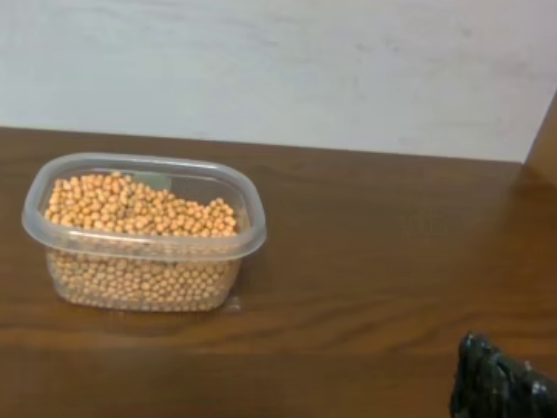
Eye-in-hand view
distance from camera to the spot at pixel (409, 13): 61.3 cm
camera-to-spot at pixel (62, 355) distance: 29.1 cm
range to the spot at pixel (111, 255): 29.2 cm
the spot at pixel (82, 357) camera depth: 29.3 cm
est. distance the spot at pixel (195, 256) to the spot at pixel (306, 209): 22.7 cm
farther target (the spot at pixel (195, 256), the spot at pixel (121, 39)): The spot at pixel (121, 39)
estimated 3D distance, the spot at pixel (121, 39) to the spot at pixel (409, 13): 33.3 cm
